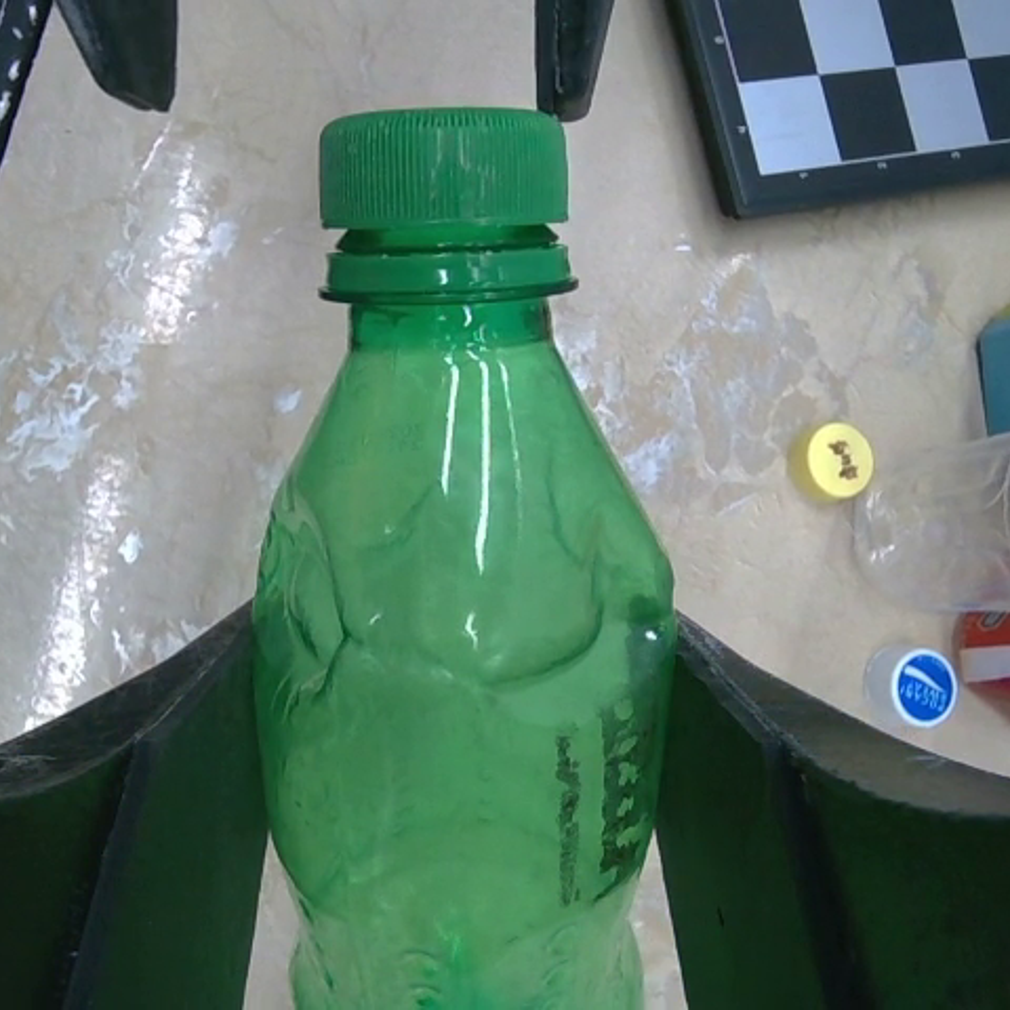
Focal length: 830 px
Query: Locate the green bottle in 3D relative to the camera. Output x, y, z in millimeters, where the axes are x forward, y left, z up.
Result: [94, 1, -11]
